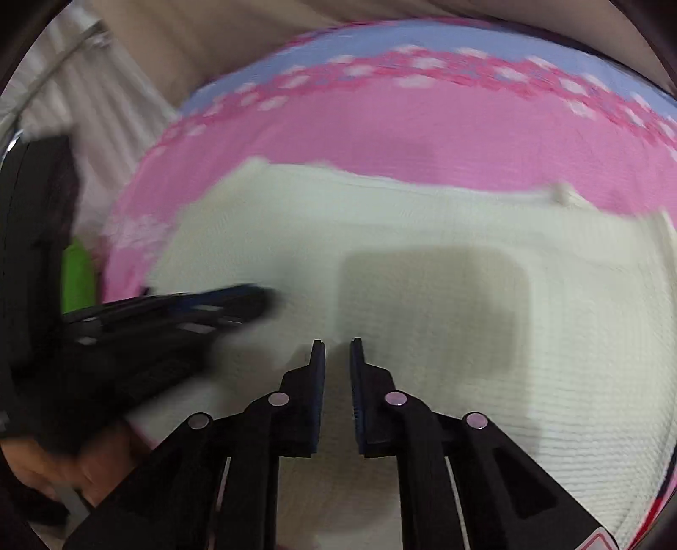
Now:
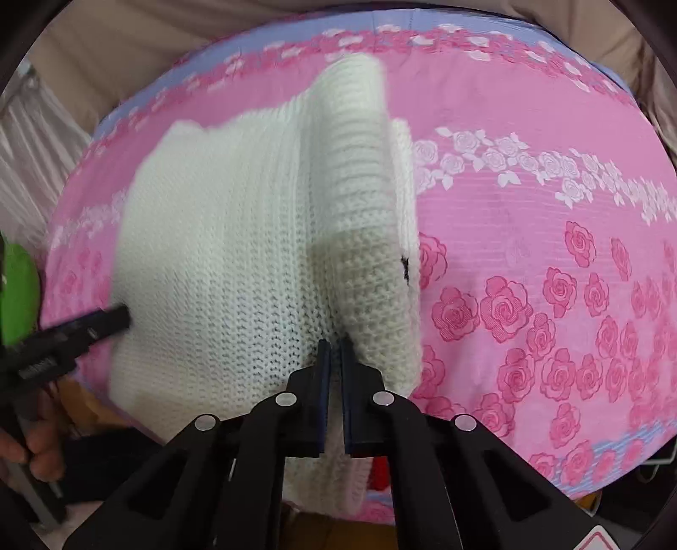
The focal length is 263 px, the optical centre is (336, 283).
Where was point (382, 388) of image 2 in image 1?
on the gripper
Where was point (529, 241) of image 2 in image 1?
out of view
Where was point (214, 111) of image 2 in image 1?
[442, 132]
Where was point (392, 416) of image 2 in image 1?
on the gripper
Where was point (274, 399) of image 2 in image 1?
on the gripper
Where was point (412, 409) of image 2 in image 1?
on the gripper
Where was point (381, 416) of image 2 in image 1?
on the gripper
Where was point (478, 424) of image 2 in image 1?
on the gripper
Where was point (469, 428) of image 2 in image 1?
on the gripper
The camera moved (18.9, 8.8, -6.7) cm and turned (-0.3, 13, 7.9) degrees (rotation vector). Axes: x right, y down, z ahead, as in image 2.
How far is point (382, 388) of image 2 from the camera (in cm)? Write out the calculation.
Same point in image 1: it moves with the camera, so can't triangulate
Depth by eye ≈ 8.2 cm
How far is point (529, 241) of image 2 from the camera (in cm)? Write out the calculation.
Same point in image 1: out of view, so can't triangulate
Depth by eye ≈ 14.4 cm
